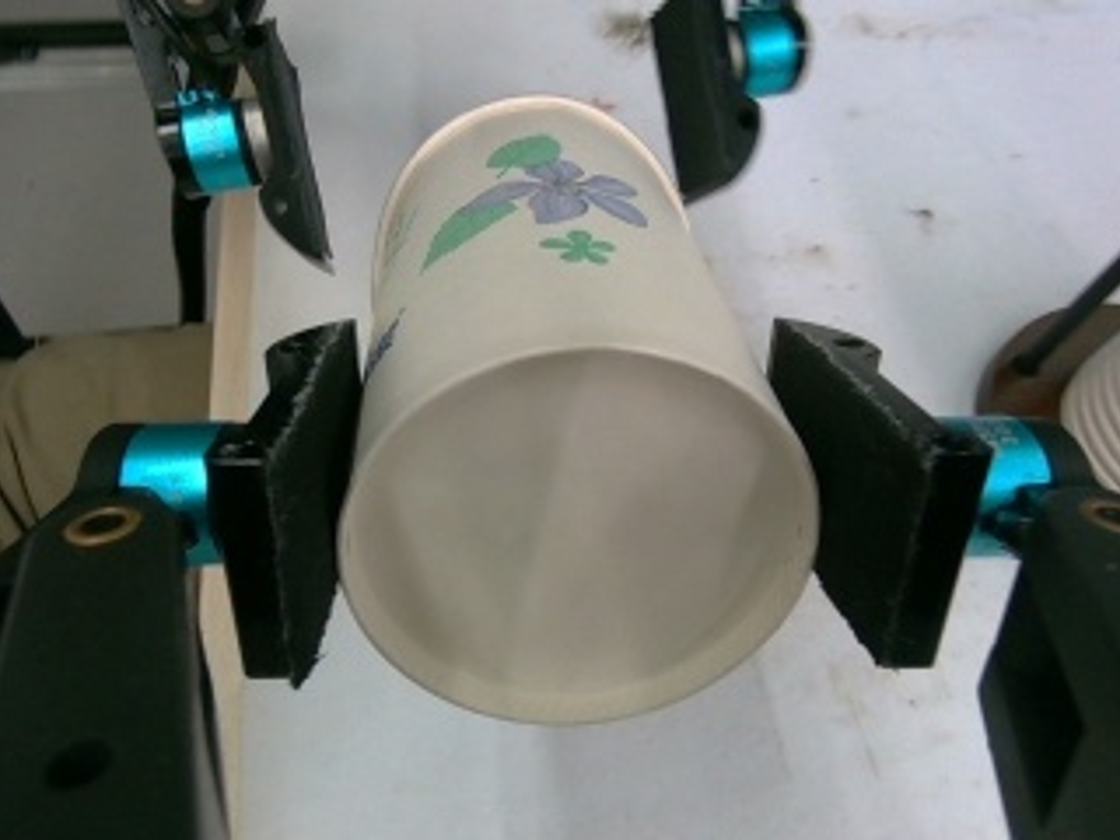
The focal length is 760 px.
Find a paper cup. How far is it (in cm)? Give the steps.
Location: (579, 530)
Edges: (344, 520), (736, 326)
Span in the image = √((736 − 344)² + (520 − 326)²) = 437 px
True span ≈ 5.2 cm
Distance from the camera = focal length × true span ÷ span in the image = 760 × 5.2 ÷ 437 = 9.0 cm
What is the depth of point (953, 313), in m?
0.271
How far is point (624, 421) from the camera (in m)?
0.084
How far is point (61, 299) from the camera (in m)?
1.049
